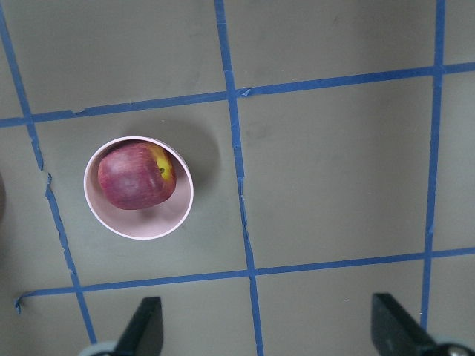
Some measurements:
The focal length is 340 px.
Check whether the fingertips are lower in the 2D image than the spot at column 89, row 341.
nope
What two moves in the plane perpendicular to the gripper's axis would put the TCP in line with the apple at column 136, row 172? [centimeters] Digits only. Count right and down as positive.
-11.9, -4.4
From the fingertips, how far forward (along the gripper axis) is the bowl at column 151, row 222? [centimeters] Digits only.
24.9
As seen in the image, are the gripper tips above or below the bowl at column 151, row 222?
below
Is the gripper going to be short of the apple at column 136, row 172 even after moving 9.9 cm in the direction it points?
yep
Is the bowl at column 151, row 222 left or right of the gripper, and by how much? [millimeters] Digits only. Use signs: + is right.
-119
